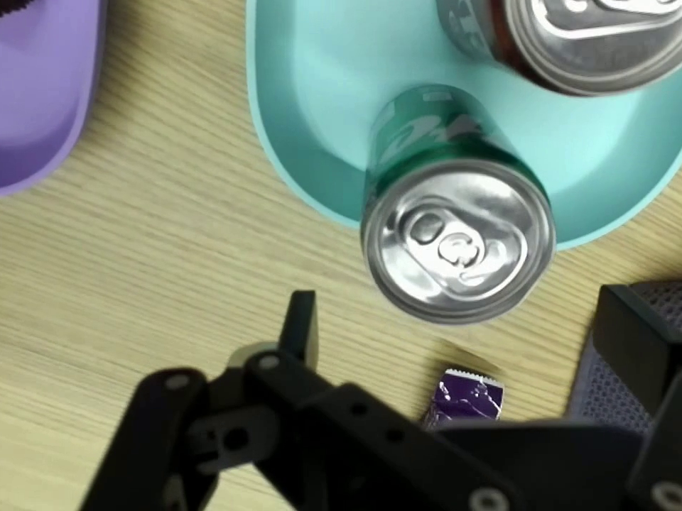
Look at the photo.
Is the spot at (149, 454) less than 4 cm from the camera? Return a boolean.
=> false
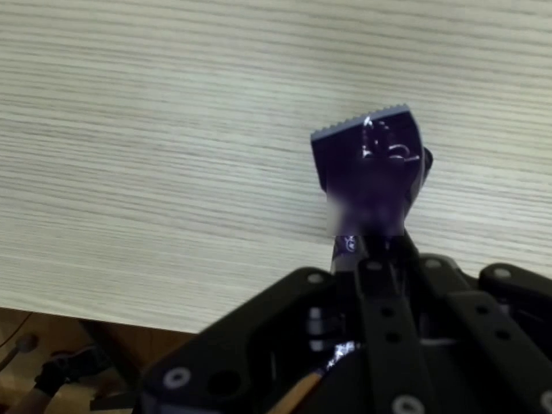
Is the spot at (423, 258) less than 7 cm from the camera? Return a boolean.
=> false
